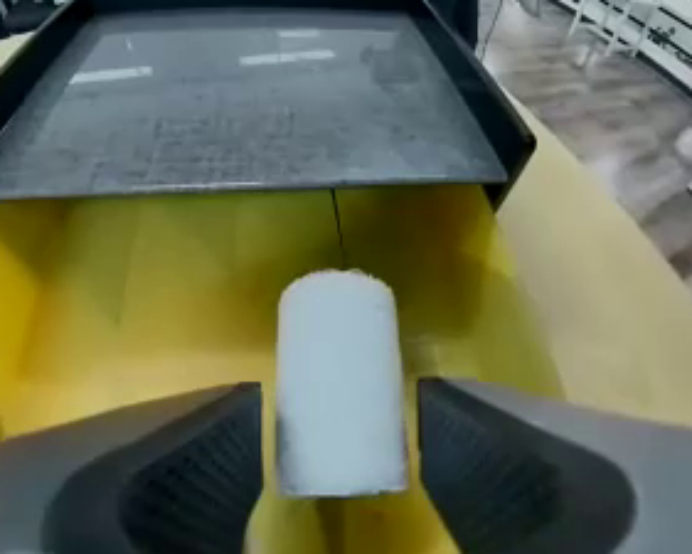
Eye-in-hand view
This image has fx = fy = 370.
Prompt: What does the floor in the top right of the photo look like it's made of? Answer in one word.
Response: Wood

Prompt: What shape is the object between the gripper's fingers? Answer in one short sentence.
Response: It is a cylinder.

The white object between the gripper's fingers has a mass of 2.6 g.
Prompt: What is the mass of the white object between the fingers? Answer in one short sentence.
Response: Its mass is 2.6 g.

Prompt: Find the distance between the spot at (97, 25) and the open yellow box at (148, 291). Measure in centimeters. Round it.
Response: 14 cm

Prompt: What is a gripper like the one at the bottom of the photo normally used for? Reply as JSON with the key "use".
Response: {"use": "grasping and holding objects"}

